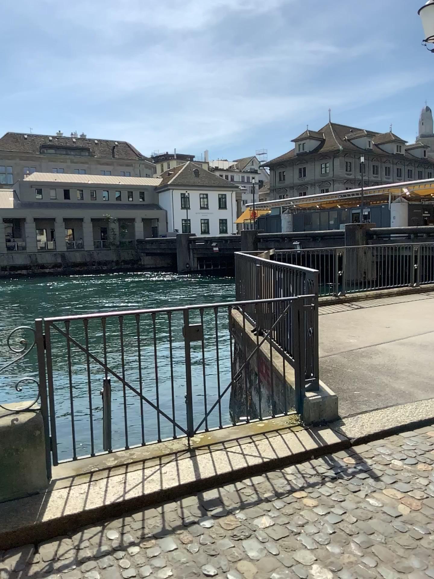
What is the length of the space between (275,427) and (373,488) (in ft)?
3.44

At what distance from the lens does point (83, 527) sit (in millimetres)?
2674

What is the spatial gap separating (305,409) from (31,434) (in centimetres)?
208

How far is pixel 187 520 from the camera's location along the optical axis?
2.65 meters

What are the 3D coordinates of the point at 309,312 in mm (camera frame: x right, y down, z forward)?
(769, 204, 4031)

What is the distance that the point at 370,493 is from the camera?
2.78m

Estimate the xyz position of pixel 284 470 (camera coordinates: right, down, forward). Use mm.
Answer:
(438, 1194, 3148)

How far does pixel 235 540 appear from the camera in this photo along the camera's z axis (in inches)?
96.0

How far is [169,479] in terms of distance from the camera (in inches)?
122

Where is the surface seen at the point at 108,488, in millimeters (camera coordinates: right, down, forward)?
(-685, 1256, 3014)

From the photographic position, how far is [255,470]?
3174 mm

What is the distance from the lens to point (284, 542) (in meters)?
2.39

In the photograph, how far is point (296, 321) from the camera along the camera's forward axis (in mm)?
3994

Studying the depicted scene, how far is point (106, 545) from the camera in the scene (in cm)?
249
